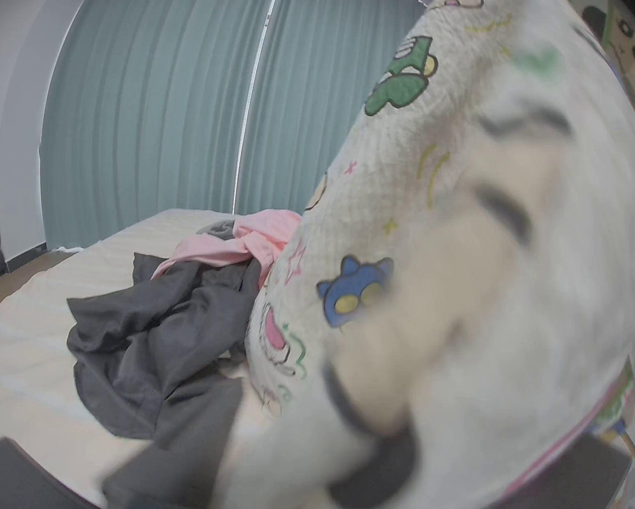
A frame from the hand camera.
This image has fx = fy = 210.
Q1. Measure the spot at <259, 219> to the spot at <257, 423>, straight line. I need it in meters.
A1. Estimated: 0.322 meters.

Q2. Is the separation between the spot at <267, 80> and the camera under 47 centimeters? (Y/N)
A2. N.

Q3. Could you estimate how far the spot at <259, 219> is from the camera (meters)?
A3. Its depth is about 0.377 meters.

